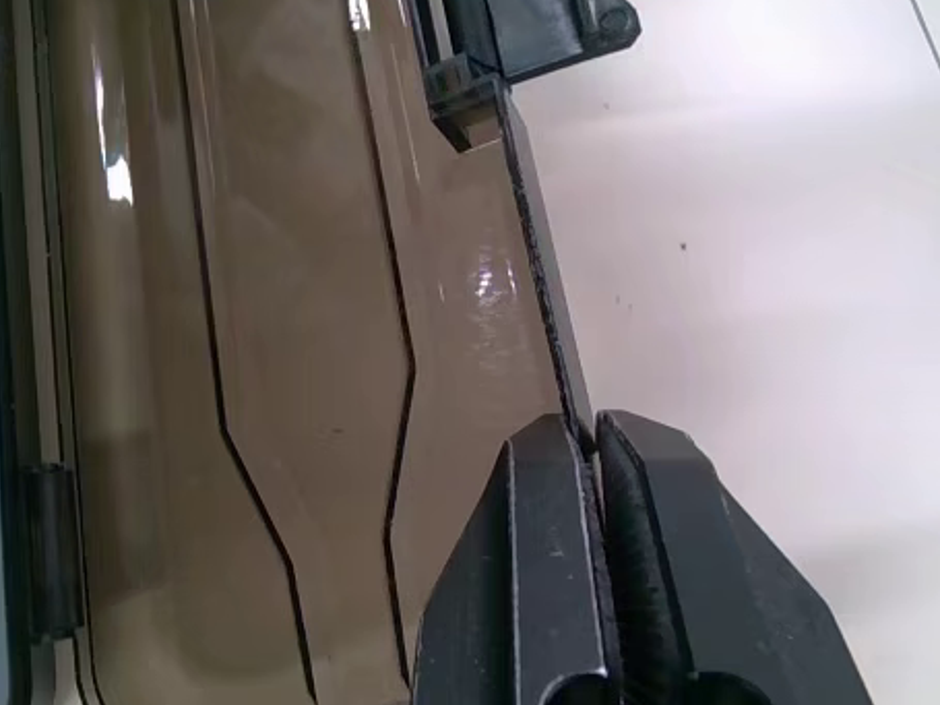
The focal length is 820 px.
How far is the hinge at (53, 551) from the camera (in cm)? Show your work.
Physical size ≈ 2.9 cm
Edges: (48, 463), (59, 637)
Size in the image = sqrt((59 - 48)^2 + (637 - 463)^2) = 174 px
Distance = focal length * physical size / size in the image = 820 * 2.9 / 174 = 13.7 cm
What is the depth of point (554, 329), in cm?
12.1
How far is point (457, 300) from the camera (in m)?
0.131
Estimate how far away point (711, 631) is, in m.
0.061
